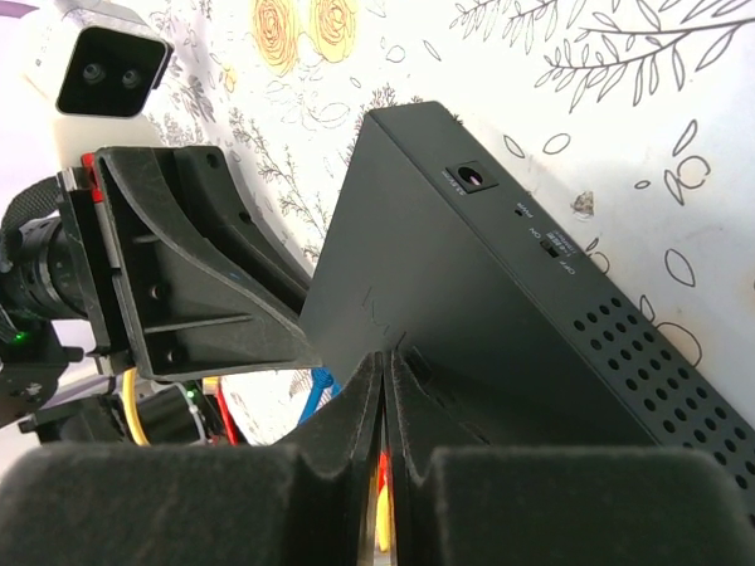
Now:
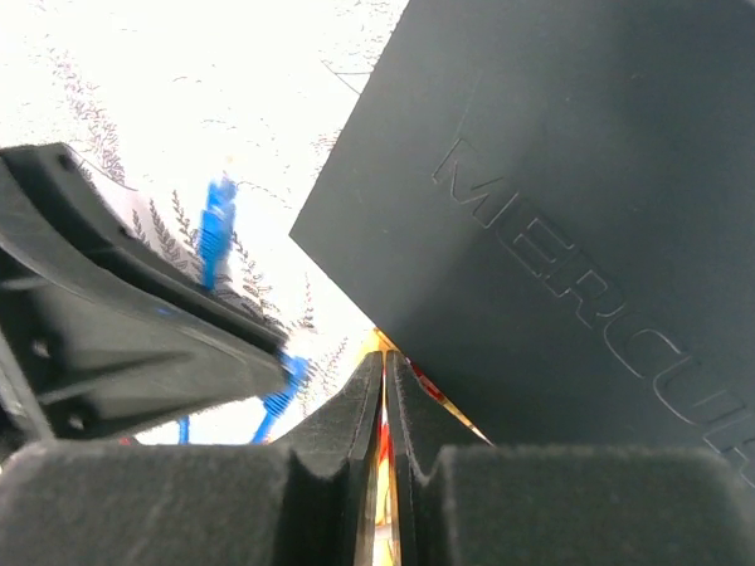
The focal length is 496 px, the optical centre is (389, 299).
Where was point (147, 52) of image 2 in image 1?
[252, 149]
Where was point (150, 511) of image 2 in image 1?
on the gripper
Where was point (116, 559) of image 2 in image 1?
on the gripper
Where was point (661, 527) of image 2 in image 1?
on the gripper
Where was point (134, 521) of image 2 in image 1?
on the gripper
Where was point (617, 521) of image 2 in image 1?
on the gripper
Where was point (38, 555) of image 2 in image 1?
on the gripper
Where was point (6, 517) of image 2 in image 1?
on the gripper
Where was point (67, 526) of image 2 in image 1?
on the gripper
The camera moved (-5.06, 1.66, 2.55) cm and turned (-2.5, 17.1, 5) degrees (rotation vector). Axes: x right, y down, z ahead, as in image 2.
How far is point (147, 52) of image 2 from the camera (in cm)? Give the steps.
In image 1: (252, 149)
Lens distortion: small
With the camera's turn undone = (252, 149) rotated by (2.5, -17.1, -5) degrees = (52, 122)
Shift in x = 52 - 147 = -95 px
Pixels from centre = 52 - 389 = -337 px
Depth = (focal length * move right - pixels from centre * move ahead) / shift = (496 * (-5.06) - (-337) * 2.55) / (-95) = (-2509.76 - (-859.35)) / (-95) = -1650.41 / (-95) = 17.4 cm
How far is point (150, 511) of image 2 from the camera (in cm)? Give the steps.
In image 1: it moves with the camera, so can't triangulate
Depth ~ 3.1 cm
